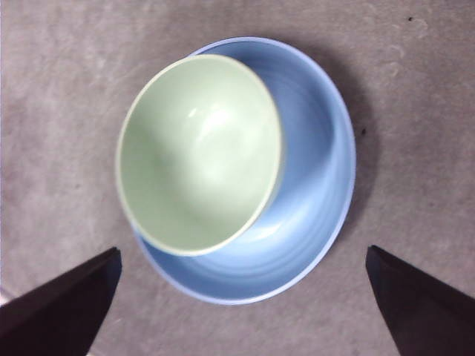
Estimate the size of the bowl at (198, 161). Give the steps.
Actual span ≈ 13.6 cm
Opposite edges: (199, 56), (199, 254)
Span in the image = 254 − 56 = 198 px
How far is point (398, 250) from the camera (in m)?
0.22
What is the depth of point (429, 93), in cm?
21.7
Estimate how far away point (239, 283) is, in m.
0.25
